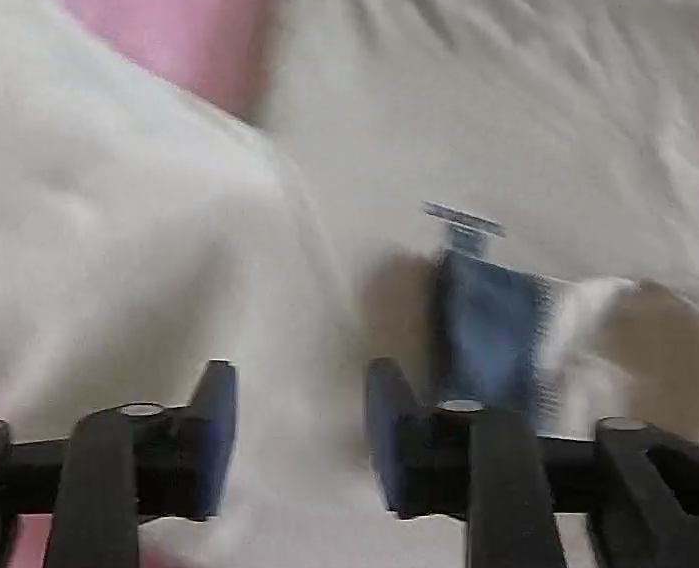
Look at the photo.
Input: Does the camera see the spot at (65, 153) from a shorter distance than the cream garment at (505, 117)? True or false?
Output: True
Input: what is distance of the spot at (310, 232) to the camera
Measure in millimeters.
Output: Roughly 272 mm.
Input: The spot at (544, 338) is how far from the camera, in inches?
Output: The depth is 10.5 in.
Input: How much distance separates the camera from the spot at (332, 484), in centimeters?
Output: Roughly 22.1 cm from the viewpoint.
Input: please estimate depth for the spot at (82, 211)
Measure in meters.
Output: The camera is 0.211 m from the spot at (82, 211).
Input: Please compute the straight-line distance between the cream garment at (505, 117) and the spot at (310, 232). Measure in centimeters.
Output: About 13.0 cm.
